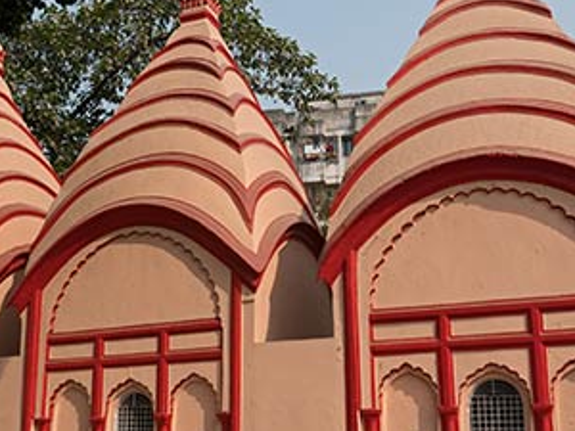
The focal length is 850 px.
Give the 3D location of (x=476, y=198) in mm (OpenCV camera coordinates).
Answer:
(2526, -226, 11442)

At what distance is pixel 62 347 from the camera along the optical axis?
13.6 metres

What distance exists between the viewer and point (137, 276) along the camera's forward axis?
13.3m

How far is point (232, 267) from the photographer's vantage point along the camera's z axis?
1249 centimetres

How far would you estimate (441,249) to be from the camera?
11.4 meters

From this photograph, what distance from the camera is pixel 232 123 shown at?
1429 centimetres

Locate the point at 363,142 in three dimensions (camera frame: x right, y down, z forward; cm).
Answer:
(116, -111, 1312)

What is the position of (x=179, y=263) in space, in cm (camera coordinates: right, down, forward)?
(-168, 74, 1306)

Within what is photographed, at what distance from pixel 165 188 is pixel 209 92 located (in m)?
2.20

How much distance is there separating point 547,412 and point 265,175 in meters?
6.02

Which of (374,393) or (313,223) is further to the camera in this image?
(313,223)

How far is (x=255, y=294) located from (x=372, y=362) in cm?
208

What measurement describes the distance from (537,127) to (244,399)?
5.49 metres

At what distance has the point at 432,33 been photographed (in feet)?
45.6

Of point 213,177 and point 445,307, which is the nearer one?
point 445,307

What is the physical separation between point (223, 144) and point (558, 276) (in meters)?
5.85

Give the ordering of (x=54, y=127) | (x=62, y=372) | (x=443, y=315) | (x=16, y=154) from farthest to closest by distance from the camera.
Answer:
1. (x=54, y=127)
2. (x=16, y=154)
3. (x=62, y=372)
4. (x=443, y=315)

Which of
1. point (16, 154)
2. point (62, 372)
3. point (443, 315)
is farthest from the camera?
point (16, 154)

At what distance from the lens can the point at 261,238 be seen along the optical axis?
42.2 feet

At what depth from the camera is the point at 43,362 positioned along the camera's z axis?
13.6m

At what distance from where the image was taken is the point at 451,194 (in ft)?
37.9

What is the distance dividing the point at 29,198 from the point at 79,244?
12.8 ft
